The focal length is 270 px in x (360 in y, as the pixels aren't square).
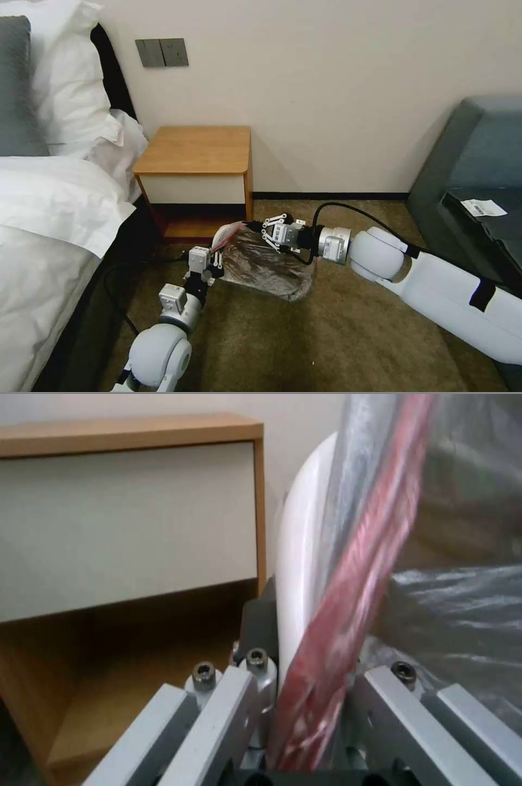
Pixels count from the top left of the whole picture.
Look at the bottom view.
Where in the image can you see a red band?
(348,613)

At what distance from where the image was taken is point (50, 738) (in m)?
0.45

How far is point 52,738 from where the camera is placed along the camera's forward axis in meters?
0.46

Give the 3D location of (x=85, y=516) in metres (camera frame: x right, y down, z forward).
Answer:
(-0.211, -0.064, 0.318)

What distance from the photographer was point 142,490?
32.2cm

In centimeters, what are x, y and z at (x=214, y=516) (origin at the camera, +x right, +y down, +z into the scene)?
(-6.1, -7.1, 35.5)

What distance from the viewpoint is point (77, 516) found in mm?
316

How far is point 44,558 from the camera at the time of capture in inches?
12.77

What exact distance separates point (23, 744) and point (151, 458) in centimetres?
53.7

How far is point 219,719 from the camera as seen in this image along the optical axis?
0.07 meters

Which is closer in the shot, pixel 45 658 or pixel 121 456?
pixel 121 456

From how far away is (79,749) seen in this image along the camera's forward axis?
1.505ft

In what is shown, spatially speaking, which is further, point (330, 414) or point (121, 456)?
point (330, 414)

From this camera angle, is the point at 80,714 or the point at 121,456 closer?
the point at 121,456

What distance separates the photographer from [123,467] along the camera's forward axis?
30.8 cm

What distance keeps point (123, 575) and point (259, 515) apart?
0.19m

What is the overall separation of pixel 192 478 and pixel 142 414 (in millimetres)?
354

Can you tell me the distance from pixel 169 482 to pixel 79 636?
430mm
